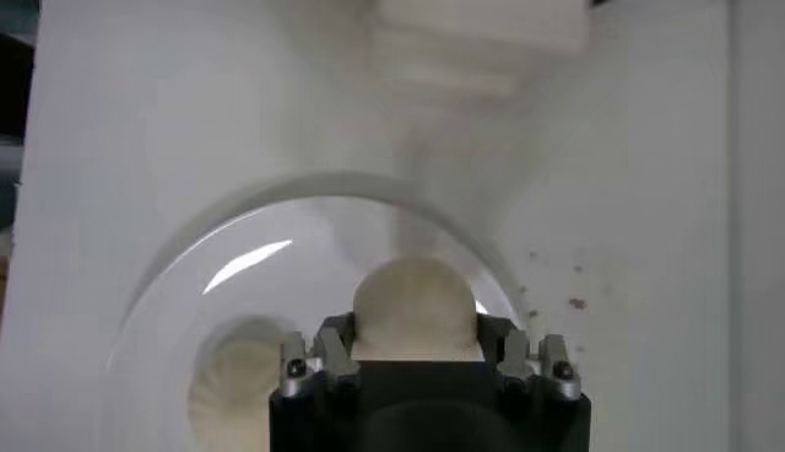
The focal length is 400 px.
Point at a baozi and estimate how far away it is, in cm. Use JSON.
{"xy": [413, 307], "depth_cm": 21.6}
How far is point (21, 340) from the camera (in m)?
0.301
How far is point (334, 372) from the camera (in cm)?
14.9
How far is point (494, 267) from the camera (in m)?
0.351
